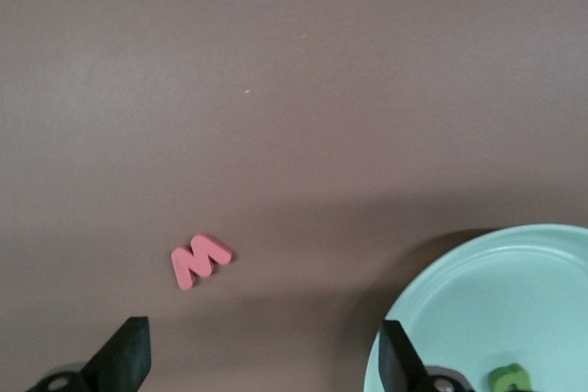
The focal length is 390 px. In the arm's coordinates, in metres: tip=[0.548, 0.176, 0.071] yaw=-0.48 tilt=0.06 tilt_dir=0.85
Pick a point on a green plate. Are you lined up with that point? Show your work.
Green plate: at (532, 285)
Going straight down, the gripper lands at: (273, 277)
Offset right in the picture: about 0.159 m
Offset up in the picture: about -0.007 m
Picture right, in the arm's axes = (cos(yaw), sin(yaw)) = (cos(-0.48), sin(-0.48)) = (0.887, -0.462)
Picture up, in the arm's axes = (-sin(yaw), cos(yaw)) = (0.462, 0.887)
Move = offset right * picture right + offset up * picture up = 0.159 * (0.887, -0.462) + (-0.007) * (0.462, 0.887) = (0.138, -0.080) m
Target = tip + move = (0.548, 0.176) + (0.138, -0.080) = (0.686, 0.096) m
Distance to move = sqrt(0.138^2 + (-0.080)^2) = 0.160 m
Lined up (within 0.02 m)? 0.160 >= 0.02, so no
